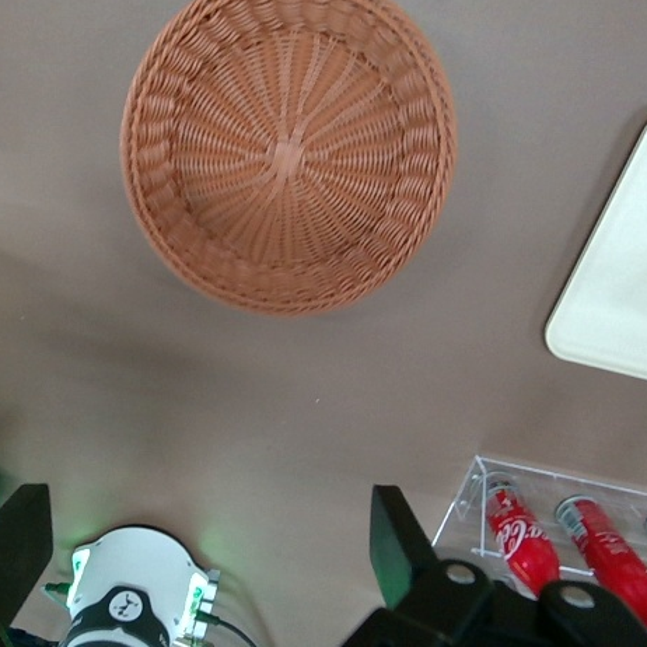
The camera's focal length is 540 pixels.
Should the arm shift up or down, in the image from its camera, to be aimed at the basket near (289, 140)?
Up.

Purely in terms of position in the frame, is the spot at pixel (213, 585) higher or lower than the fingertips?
Lower.

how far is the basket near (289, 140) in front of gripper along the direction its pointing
0.378 meters.

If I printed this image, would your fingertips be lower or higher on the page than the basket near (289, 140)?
Lower.

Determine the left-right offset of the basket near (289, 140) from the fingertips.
0.046 meters to the right.

